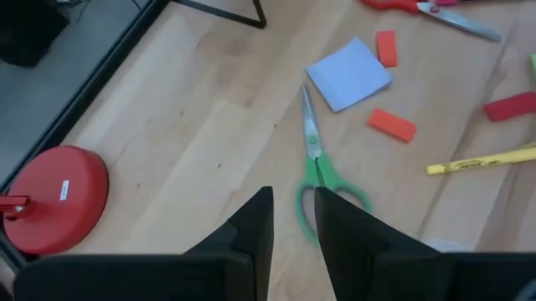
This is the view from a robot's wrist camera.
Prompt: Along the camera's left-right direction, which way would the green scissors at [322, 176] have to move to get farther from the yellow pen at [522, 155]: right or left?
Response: left

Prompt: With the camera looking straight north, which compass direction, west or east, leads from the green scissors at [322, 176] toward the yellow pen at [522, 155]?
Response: east

